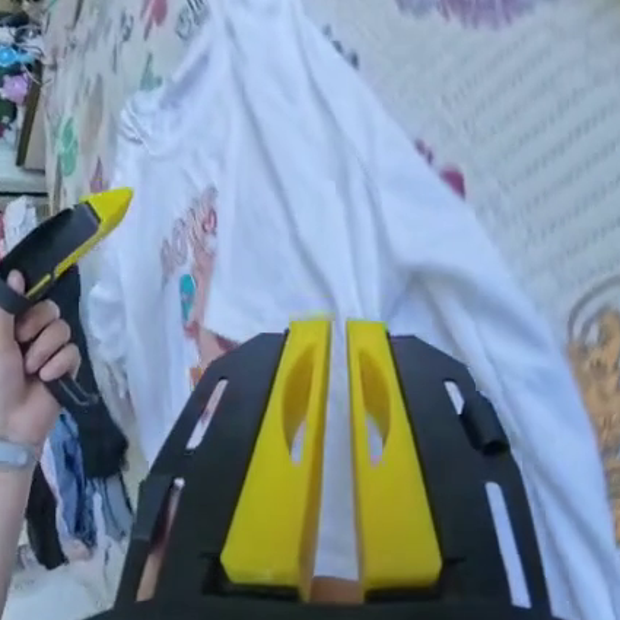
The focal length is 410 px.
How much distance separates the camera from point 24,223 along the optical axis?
1233 mm

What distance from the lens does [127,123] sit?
0.450m

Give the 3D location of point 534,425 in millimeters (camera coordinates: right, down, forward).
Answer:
(91, 46, 146)

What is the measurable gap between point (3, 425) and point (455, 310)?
1.029 feet

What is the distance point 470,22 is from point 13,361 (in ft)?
1.119

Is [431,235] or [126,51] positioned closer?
[431,235]

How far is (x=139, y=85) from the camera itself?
0.426 m

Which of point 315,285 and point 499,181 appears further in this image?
point 315,285

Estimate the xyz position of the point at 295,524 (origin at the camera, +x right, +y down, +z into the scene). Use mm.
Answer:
(-3, 36, 64)

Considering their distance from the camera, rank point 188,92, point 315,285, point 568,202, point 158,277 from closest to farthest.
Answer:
point 568,202 < point 315,285 < point 188,92 < point 158,277

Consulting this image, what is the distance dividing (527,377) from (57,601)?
2768 millimetres

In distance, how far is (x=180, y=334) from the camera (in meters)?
0.373

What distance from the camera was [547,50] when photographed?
0.428 feet

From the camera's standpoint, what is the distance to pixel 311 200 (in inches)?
9.23

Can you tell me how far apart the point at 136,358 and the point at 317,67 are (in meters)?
0.389

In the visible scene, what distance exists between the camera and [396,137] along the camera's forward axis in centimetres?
18.9

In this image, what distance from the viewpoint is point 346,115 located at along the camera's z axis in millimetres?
210

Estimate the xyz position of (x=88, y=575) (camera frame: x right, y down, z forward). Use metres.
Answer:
(-0.418, 0.477, 0.598)

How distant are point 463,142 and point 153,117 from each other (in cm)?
35.0

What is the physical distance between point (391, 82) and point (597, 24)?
10.2 centimetres

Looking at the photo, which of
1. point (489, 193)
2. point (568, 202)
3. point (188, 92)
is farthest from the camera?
point (188, 92)

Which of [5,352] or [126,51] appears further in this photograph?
[126,51]

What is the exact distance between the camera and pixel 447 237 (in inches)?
6.82
